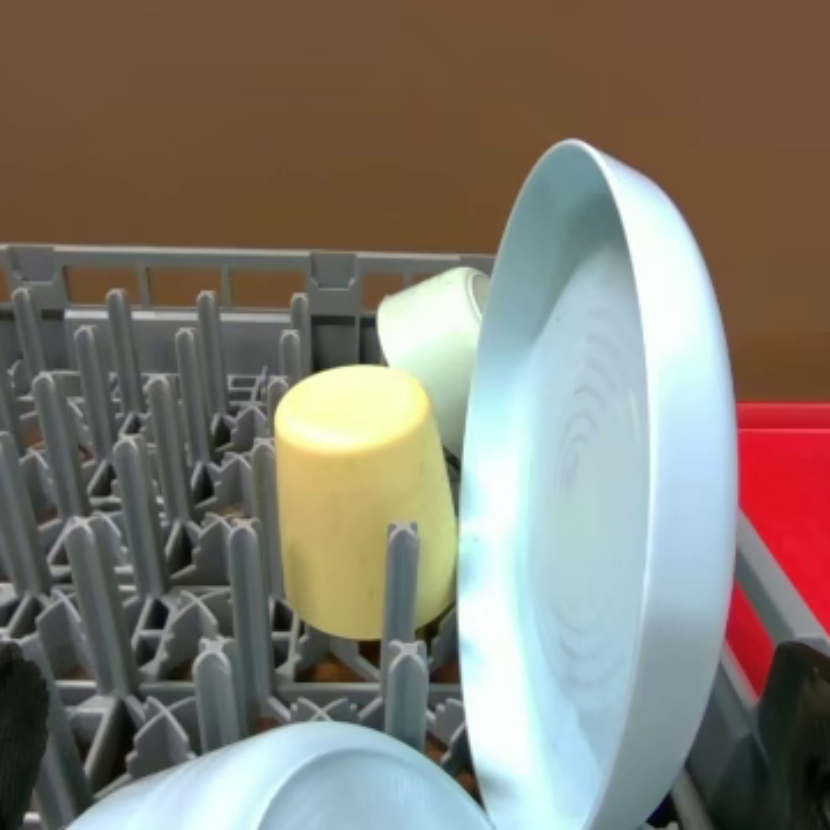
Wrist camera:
To get my fingers lined up with the plate at pixel (612, 462), which way and how far do I move sideways? Roughly is fine.
6 centimetres to the right

If I'm looking through this camera, how far away is the plate at pixel (612, 462)? Roughly is fine.
22 centimetres

How far in the gripper's pointing direction does the cup at pixel (356, 508) lie beyond the fingertips? Roughly is fine.
14 centimetres

Does the direction the gripper faces take it within 4 centimetres of the cup at pixel (356, 508)?
no

